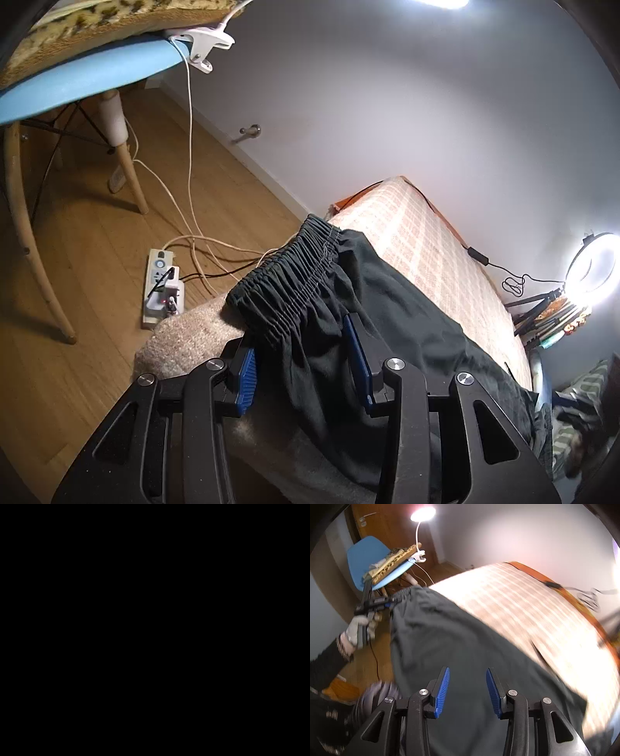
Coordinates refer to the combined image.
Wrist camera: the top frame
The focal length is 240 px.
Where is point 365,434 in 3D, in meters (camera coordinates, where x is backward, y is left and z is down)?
(-0.084, -0.028, 0.081)

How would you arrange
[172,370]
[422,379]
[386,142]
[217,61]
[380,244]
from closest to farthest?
[422,379]
[172,370]
[380,244]
[386,142]
[217,61]

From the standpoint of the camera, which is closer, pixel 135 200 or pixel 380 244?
pixel 380 244

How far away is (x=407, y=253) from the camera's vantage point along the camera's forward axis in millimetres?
262

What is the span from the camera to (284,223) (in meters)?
0.748

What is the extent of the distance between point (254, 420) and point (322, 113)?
720 mm

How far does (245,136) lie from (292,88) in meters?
0.246

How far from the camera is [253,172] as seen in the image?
2.631 ft

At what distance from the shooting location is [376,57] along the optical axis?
1.488 ft

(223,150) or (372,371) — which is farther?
(223,150)

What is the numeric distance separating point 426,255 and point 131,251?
0.563m

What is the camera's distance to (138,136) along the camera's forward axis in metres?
0.595

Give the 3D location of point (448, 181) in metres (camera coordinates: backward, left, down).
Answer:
(-0.523, -0.372, -0.197)

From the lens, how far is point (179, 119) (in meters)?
0.759

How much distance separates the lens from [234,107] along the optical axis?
0.724m

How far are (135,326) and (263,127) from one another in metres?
0.693

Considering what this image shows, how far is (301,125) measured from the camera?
0.655 m
